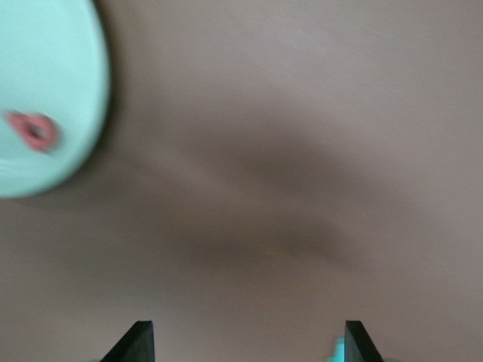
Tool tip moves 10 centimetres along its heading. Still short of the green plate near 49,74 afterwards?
No
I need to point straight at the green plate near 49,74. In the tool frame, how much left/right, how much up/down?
Left 14.5 centimetres / up 14.7 centimetres
